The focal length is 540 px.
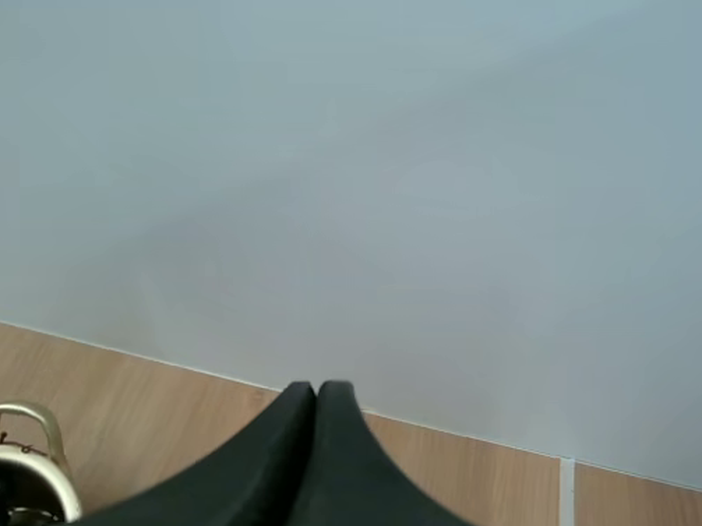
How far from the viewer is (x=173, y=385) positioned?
50.0 cm

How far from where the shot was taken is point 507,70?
8.61 inches

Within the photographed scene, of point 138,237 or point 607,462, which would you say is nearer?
point 138,237

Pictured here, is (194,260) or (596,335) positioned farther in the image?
(194,260)

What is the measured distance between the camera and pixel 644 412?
1.231 feet

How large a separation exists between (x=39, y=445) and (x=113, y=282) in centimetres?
15.6

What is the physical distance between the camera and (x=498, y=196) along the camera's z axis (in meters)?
0.27

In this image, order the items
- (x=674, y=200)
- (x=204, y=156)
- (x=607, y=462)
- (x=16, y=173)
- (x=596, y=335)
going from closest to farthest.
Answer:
(x=674, y=200) < (x=204, y=156) < (x=596, y=335) < (x=16, y=173) < (x=607, y=462)

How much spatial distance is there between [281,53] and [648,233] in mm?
196

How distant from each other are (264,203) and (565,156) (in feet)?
0.55

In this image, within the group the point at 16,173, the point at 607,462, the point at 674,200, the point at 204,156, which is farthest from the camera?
the point at 607,462

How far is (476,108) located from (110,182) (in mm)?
228

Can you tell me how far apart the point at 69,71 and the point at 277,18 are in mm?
125

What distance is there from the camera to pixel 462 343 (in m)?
0.37

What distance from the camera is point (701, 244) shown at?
256 mm

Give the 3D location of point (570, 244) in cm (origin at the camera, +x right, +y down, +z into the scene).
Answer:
(11.6, -1.0, 27.9)

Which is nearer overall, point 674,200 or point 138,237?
point 674,200

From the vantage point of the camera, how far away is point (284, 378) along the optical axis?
1.563 ft

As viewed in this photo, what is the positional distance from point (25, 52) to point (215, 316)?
21.6cm

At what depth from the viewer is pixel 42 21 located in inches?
10.37

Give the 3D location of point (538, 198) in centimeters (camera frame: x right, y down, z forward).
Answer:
(9.3, -3.2, 26.2)

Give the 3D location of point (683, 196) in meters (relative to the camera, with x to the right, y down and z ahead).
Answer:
(0.153, -0.031, 0.239)

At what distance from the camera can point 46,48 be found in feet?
0.90
